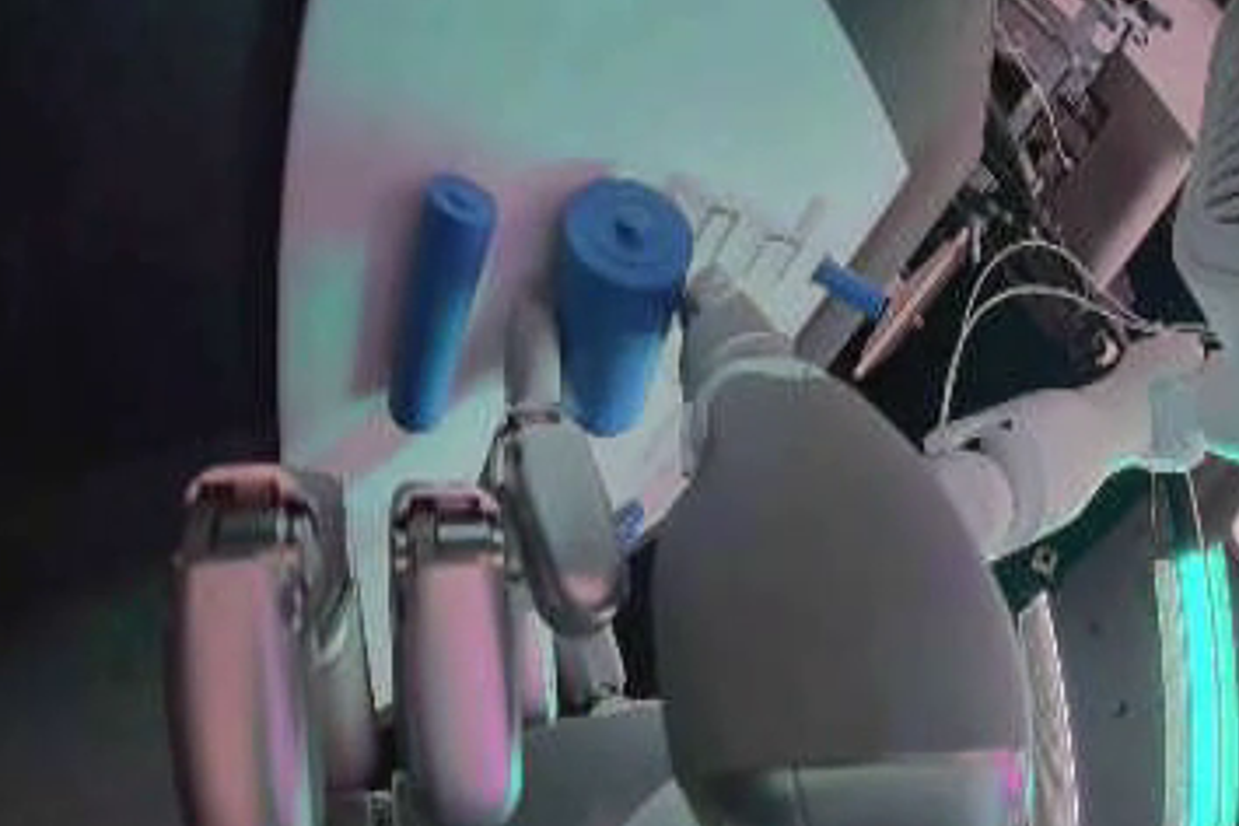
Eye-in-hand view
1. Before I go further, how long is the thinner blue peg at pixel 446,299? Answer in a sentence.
Based on the photo, the length of the thinner blue peg at pixel 446,299 is estimated at 4.9 centimetres.
